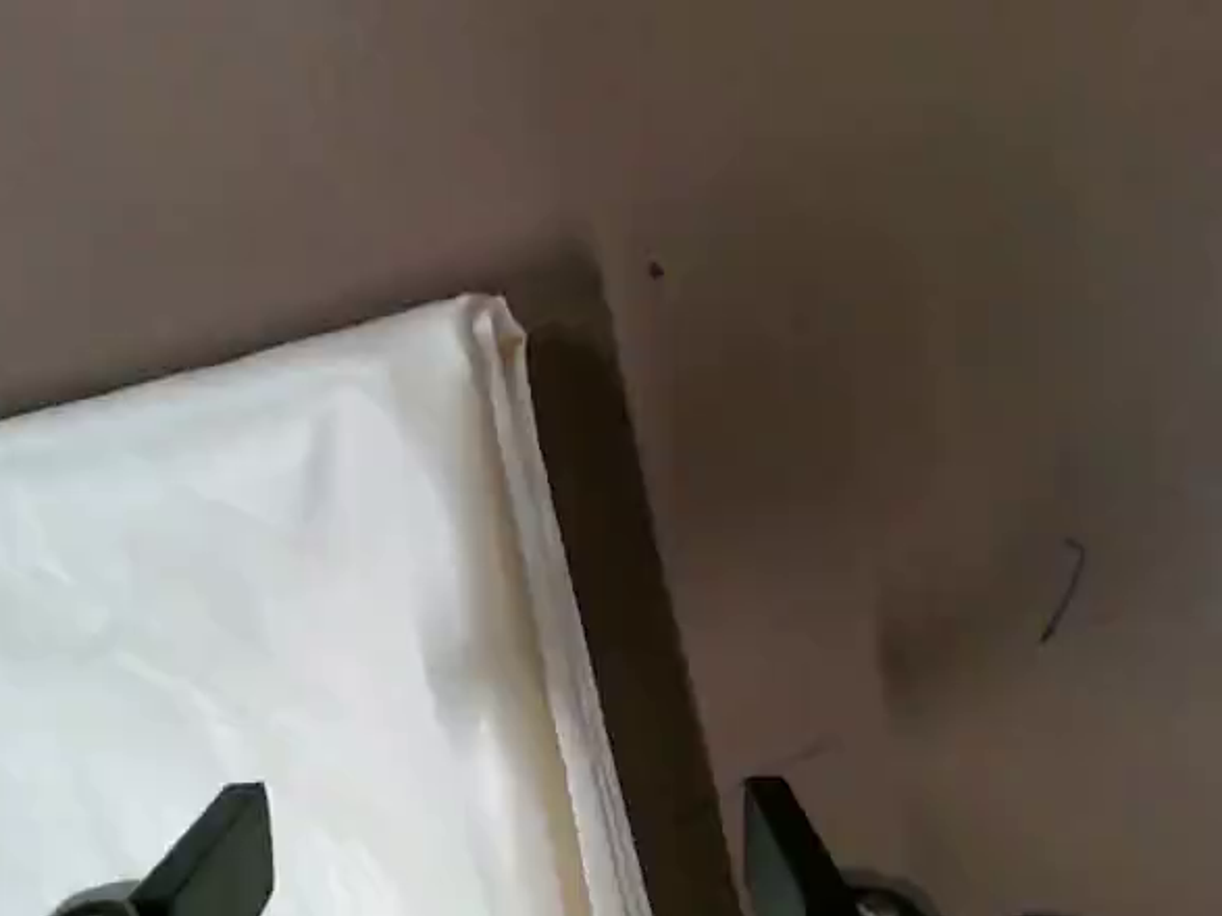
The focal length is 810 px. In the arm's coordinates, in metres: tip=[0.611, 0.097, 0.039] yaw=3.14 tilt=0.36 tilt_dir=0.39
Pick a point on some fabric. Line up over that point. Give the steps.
Fabric: at (275, 567)
Going straight down, the gripper lands at: (555, 725)
Gap right in the image ≈ -0.075 m
Gap up in the image ≈ 0.028 m
Image right, in the arm's axes = (cos(yaw), sin(yaw)) = (cos(3.14), sin(3.14)) = (-1.000, 0.002)
Image up, in the arm's axes = (-sin(yaw), cos(yaw)) = (-0.002, -1.000)
Move = gap right × image right + gap up × image up = -0.075 × (-1.000, 0.002) + 0.028 × (-0.002, -1.000) = (0.075, -0.028) m
Target = tip + move = (0.611, 0.097) + (0.075, -0.028) = (0.686, 0.069) m
Length of the move = √(0.075² + (-0.028)²) = 0.080 m
Lined up already (within 0.02 m)? 0.080 ≥ 0.02, so no
